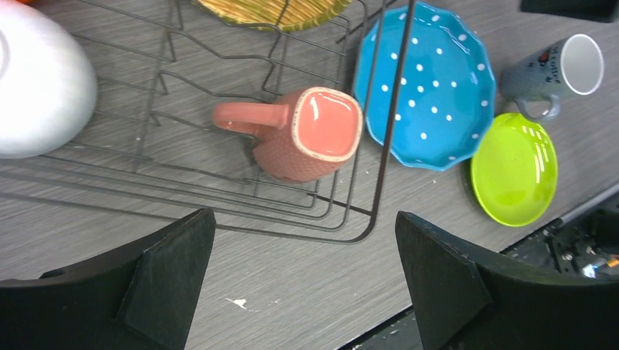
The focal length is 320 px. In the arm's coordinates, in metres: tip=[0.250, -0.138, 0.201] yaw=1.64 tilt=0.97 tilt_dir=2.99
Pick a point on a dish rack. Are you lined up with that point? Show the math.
Dish rack: at (158, 165)
Spot straight below the gripper: (251, 204)
Gap right in the image: about -0.090 m
Gap up in the image: about 0.038 m
Image right, in the arm's axes = (cos(yaw), sin(yaw)) = (cos(1.64), sin(1.64)) = (-0.069, 0.998)
Image up, in the arm's axes = (-sin(yaw), cos(yaw)) = (-0.998, -0.069)
Move = gap right * image right + gap up * image up = -0.090 * (-0.069, 0.998) + 0.038 * (-0.998, -0.069) = (-0.032, -0.092) m
New position = tip + move = (0.250, -0.138) + (-0.032, -0.092) = (0.218, -0.230) m
Length of the move = sqrt((-0.032)^2 + (-0.092)^2) = 0.097 m
Lined up (within 0.02 m)? 0.097 >= 0.02, so no
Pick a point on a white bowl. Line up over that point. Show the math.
White bowl: at (48, 76)
Spot straight below the gripper: (251, 204)
Gap right in the image: about -0.151 m
Gap up in the image: about 0.093 m
Image right, in the arm's axes = (cos(yaw), sin(yaw)) = (cos(1.64), sin(1.64)) = (-0.069, 0.998)
Image up, in the arm's axes = (-sin(yaw), cos(yaw)) = (-0.998, -0.069)
Move = gap right * image right + gap up * image up = -0.151 * (-0.069, 0.998) + 0.093 * (-0.998, -0.069) = (-0.082, -0.157) m
New position = tip + move = (0.250, -0.138) + (-0.082, -0.157) = (0.168, -0.295) m
Length of the move = sqrt((-0.082)^2 + (-0.157)^2) = 0.177 m
Lined up before the move (within 0.02 m)? 0.177 >= 0.02, so no
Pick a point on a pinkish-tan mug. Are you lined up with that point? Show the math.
Pinkish-tan mug: at (306, 127)
Spot straight below the gripper: (251, 204)
Gap right in the image: about 0.019 m
Gap up in the image: about 0.055 m
Image right, in the arm's axes = (cos(yaw), sin(yaw)) = (cos(1.64), sin(1.64)) = (-0.069, 0.998)
Image up, in the arm's axes = (-sin(yaw), cos(yaw)) = (-0.998, -0.069)
Move = gap right * image right + gap up * image up = 0.019 * (-0.069, 0.998) + 0.055 * (-0.998, -0.069) = (-0.056, 0.015) m
New position = tip + move = (0.250, -0.138) + (-0.056, 0.015) = (0.194, -0.123) m
Length of the move = sqrt((-0.056)^2 + 0.015^2) = 0.058 m
Lined up (within 0.02 m)? 0.058 >= 0.02, so no
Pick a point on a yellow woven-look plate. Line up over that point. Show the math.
Yellow woven-look plate: at (244, 14)
Spot straight below the gripper: (251, 204)
Gap right in the image: about -0.013 m
Gap up in the image: about 0.191 m
Image right, in the arm's axes = (cos(yaw), sin(yaw)) = (cos(1.64), sin(1.64)) = (-0.069, 0.998)
Image up, in the arm's axes = (-sin(yaw), cos(yaw)) = (-0.998, -0.069)
Move = gap right * image right + gap up * image up = -0.013 * (-0.069, 0.998) + 0.191 * (-0.998, -0.069) = (-0.190, -0.026) m
New position = tip + move = (0.250, -0.138) + (-0.190, -0.026) = (0.060, -0.164) m
Length of the move = sqrt((-0.190)^2 + (-0.026)^2) = 0.192 m
Lined up before the move (within 0.02 m)? 0.192 >= 0.02, so no
